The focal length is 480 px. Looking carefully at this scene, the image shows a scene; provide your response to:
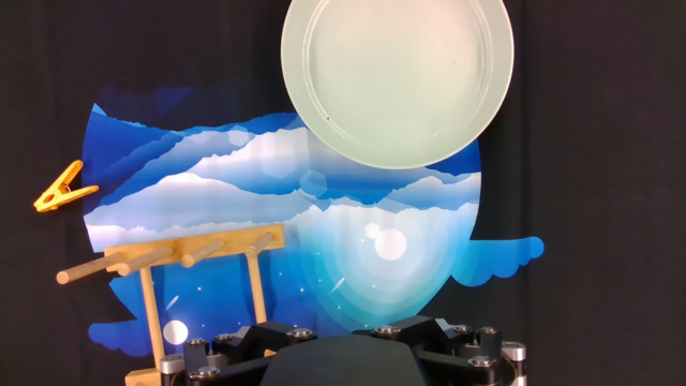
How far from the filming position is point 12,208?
43.7 cm

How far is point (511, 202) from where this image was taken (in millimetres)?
447

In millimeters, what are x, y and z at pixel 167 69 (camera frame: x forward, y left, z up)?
(438, 162, 118)

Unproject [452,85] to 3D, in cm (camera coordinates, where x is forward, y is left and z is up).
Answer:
(43.9, -9.6, 10.4)

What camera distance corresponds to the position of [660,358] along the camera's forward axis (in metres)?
0.45

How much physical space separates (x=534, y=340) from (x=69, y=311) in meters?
0.43

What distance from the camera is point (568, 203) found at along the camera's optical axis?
44.8 centimetres

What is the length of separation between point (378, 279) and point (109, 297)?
0.805ft

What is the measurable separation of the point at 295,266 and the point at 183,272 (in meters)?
0.10

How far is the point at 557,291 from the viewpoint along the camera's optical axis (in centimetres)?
45.0

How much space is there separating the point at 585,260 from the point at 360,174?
22.3cm

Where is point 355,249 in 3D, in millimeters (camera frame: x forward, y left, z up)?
(446, -7, -45)

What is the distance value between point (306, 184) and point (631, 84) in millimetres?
314

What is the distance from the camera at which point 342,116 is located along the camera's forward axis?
1.439 feet

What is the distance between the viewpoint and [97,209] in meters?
0.44

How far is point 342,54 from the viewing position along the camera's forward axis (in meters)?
0.44

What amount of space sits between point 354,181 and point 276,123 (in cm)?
8.9

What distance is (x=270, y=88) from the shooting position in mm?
441
